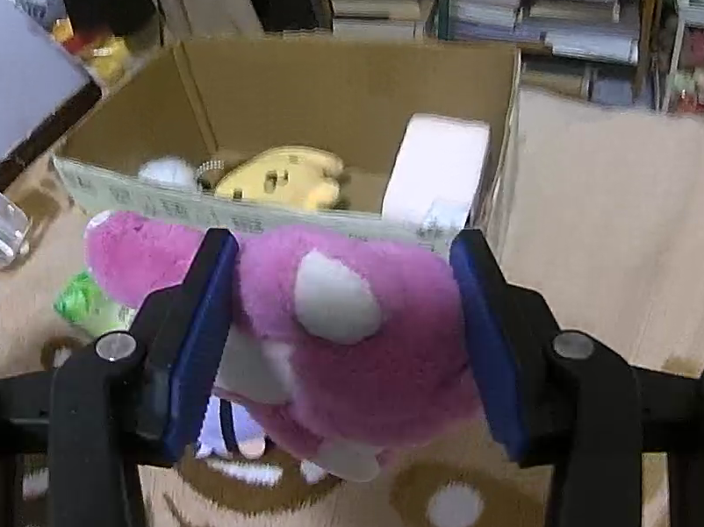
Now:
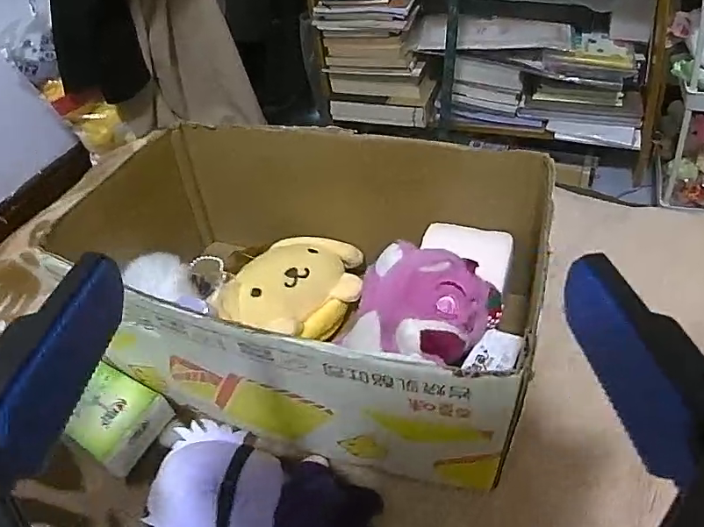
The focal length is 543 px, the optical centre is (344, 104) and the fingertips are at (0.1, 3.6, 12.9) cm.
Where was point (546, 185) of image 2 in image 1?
[514, 74]
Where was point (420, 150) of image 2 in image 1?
[403, 51]
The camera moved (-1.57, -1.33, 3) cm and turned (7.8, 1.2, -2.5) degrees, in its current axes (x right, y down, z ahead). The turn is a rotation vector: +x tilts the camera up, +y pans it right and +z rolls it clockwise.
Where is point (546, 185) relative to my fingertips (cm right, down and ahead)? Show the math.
Match in image 1: (514, 74)
Lens distortion: too large to triangulate
Depth ~ 26.6 cm
Right of the camera ~ 10.5 cm
Down from the camera ~ 4.2 cm
From the fingertips = (right, down, depth) - fingertips = (10.5, 4.2, 26.6) - (0.1, 3.6, 12.9) = (10.4, 0.6, 13.7) cm
Between the fingers? no
